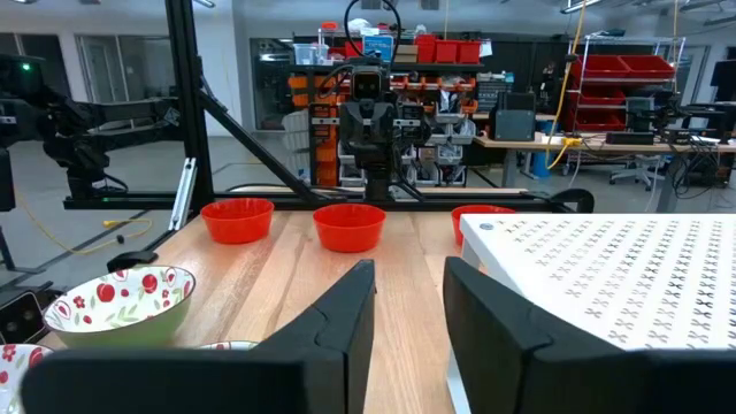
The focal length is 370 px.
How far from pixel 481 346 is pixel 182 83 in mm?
794

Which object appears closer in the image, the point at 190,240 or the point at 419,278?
the point at 419,278

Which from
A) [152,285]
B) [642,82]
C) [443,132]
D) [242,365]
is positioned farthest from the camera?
[642,82]

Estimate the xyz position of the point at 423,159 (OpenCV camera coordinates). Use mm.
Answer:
(385, -366, 2659)

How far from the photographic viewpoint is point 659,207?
111.76 inches

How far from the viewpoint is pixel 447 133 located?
8.393 ft

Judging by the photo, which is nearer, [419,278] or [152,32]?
[419,278]

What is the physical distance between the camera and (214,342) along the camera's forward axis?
385mm

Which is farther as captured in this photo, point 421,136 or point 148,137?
point 148,137

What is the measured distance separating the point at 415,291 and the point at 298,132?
9.982 feet

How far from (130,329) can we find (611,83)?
587.1 cm

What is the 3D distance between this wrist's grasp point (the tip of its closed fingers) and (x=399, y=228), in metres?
0.593

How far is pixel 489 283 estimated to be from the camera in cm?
8.5

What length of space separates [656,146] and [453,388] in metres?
2.758

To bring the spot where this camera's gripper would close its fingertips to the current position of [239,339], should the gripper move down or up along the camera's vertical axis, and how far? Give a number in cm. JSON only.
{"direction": "down", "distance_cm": 11.9}

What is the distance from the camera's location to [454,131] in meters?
2.580

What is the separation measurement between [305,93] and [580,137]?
2.173 meters

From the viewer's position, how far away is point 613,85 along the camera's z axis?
4832 millimetres

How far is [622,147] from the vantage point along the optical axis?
7.754 feet

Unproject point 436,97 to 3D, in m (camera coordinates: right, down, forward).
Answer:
(0.458, -0.782, 2.552)

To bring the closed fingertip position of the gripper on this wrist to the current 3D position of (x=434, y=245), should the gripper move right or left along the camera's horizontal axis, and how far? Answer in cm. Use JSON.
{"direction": "right", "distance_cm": 9.8}

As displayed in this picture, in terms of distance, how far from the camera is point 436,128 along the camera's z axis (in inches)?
102.68

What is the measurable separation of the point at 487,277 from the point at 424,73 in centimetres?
269.1

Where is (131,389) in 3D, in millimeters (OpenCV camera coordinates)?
(-22, 16, 33)

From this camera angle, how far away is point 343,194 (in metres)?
0.851

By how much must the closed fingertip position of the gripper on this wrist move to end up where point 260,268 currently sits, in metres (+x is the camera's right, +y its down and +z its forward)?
(-0.172, 0.067, 0.433)

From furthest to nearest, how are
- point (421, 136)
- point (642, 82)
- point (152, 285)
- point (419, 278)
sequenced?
point (642, 82) > point (421, 136) > point (419, 278) > point (152, 285)
